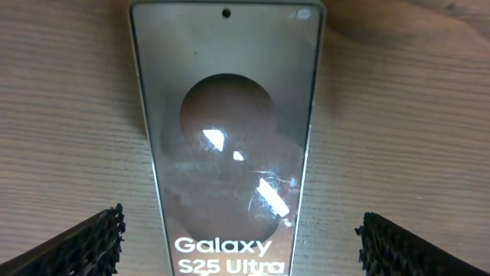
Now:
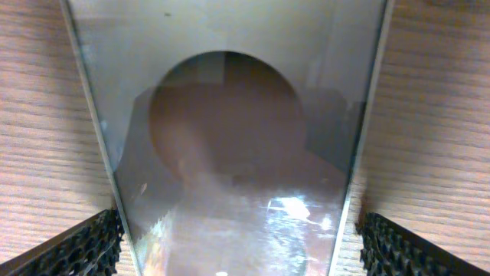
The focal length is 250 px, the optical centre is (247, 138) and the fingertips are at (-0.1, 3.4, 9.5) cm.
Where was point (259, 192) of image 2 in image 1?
[249, 161]
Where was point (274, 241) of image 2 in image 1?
[259, 195]
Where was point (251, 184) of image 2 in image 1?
[243, 156]
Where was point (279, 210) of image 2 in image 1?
[262, 173]
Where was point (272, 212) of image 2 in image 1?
[257, 174]
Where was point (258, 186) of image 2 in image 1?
[248, 157]
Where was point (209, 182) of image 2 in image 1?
[215, 155]
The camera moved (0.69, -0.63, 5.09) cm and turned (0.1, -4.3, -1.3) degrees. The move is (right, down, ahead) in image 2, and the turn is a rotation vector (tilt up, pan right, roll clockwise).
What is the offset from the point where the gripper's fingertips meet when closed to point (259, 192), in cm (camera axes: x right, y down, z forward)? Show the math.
Match in image 1: (249, 161)
Lens distortion: small
Without the rotation = (249, 161) rotated by (-0.1, 4.3, 1.3) degrees = (267, 162)
Disparity in y = 162 - 192 = -30 px
Pixels from centre = 162 - 138 = 24 px
Depth = (focal length × move down - pixels from centre × move ahead) / disparity = (250 × (-0.63) - 24 × 5.09) / (-30) = (-157.5 - 122.16) / (-30) = -279.66 / (-30) = 9.3 cm
Right of the camera = (x - centre x) × depth / focal length = (259 - 247) × 9.3 / 250 = 0.4 cm
Down from the camera = (y - centre y) × depth / focal length = (192 - 138) × 9.3 / 250 = 2.0 cm
From the fingertips = (right, down, depth) - fingertips = (0.4, 2.0, 9.3) - (-0.1, 3.4, 9.5) = (0.5, -1.4, -0.2) cm
Between the fingers? maybe
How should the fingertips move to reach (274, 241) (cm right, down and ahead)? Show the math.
Match in image 1: (259, 195)
Lens distortion: small
Without the rotation = (259, 195) rotated by (-0.1, 4.3, 1.3) degrees = (277, 196)
Disparity in y = 196 - 241 = -45 px
Pixels from centre = 196 - 138 = 58 px
Depth = (focal length × move down - pixels from centre × move ahead) / disparity = (250 × (-0.63) - 58 × 5.09) / (-45) = (-157.5 - 295.22) / (-45) = -452.72 / (-45) = 10.1 cm
Right of the camera = (x - centre x) × depth / focal length = (274 - 247) × 10.1 / 250 = 1.1 cm
Down from the camera = (y - centre y) × depth / focal length = (241 - 138) × 10.1 / 250 = 4.2 cm
From the fingertips = (right, down, depth) - fingertips = (1.1, 4.2, 10.1) - (-0.1, 3.4, 9.5) = (1.2, 0.8, 0.6) cm
Between the fingers? yes
